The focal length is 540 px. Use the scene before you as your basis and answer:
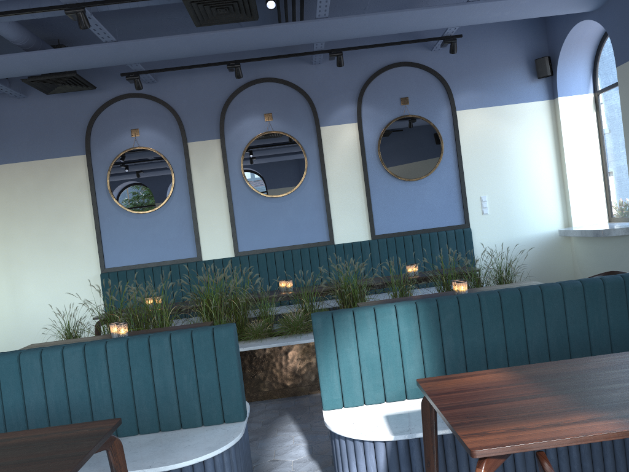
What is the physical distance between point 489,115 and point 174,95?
4081 mm

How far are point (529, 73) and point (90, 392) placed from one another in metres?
6.55

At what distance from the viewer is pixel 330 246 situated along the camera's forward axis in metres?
7.00

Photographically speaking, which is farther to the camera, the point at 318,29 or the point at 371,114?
the point at 371,114

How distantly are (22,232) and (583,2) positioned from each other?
279 inches

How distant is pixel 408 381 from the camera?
282cm

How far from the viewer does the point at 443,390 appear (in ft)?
6.47

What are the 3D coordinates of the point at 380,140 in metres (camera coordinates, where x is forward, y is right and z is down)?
(7.04, 0.85, -1.23)

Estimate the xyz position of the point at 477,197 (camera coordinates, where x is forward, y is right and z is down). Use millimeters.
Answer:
(7112, 2129, -501)

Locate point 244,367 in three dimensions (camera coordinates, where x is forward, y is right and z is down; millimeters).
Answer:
(4578, -591, 1102)

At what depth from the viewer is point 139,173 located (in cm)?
698

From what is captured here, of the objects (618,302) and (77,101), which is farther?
(77,101)

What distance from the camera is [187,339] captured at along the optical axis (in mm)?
2785

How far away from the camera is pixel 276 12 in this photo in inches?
246

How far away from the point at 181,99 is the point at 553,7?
4.45 metres

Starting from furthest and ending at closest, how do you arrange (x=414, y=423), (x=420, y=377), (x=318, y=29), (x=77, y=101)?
(x=77, y=101), (x=318, y=29), (x=420, y=377), (x=414, y=423)

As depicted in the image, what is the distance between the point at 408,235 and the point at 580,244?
2156 mm

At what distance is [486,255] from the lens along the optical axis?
23.4ft

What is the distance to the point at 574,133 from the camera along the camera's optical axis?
23.1ft

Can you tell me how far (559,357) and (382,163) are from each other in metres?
4.51

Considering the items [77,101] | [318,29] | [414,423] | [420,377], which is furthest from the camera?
[77,101]

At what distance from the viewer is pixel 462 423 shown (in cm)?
165

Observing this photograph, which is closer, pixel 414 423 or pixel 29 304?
pixel 414 423
